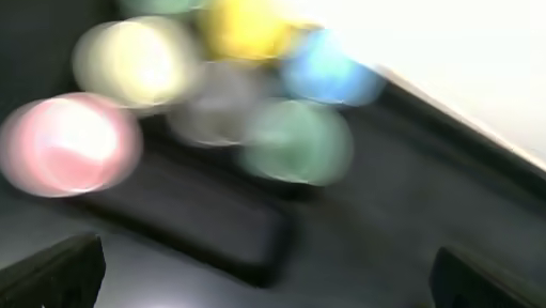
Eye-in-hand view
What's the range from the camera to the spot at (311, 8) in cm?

35.5 centimetres

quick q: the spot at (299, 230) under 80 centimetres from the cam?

yes

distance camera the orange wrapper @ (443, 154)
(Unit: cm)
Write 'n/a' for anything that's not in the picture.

n/a

